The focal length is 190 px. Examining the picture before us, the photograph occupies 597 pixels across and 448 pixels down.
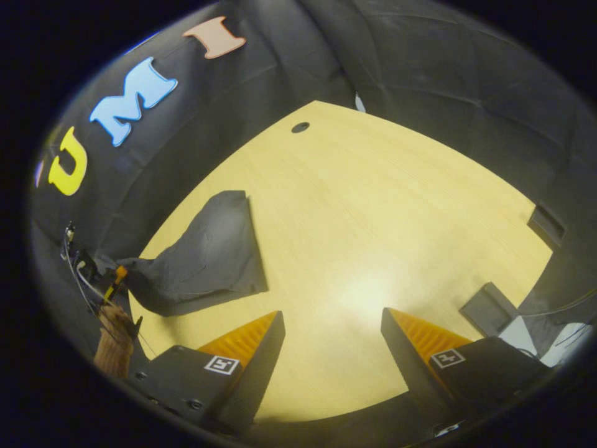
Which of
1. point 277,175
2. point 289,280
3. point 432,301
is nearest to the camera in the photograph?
point 432,301

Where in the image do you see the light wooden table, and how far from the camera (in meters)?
(365,217), 0.230 meters

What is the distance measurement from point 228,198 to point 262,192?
0.064 meters

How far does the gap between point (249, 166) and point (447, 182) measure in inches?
15.43

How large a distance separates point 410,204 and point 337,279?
0.142 metres

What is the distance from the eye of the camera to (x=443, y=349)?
0.051 meters

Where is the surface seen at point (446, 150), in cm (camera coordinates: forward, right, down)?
(21.2, 23.7, -15.2)

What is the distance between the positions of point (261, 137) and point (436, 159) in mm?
431

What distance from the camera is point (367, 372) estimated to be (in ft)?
0.472

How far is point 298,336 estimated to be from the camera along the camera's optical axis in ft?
0.660

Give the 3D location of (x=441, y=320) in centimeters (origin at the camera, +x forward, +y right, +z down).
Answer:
(13.4, 15.5, 12.1)

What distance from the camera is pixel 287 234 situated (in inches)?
10.62

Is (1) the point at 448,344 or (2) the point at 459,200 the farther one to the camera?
(2) the point at 459,200

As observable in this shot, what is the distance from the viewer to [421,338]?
2.75 inches

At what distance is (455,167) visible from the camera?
19.5 centimetres

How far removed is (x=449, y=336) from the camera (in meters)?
0.060

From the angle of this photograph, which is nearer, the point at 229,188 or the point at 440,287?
the point at 440,287

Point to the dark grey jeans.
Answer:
(207, 254)

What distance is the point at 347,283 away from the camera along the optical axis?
205 mm
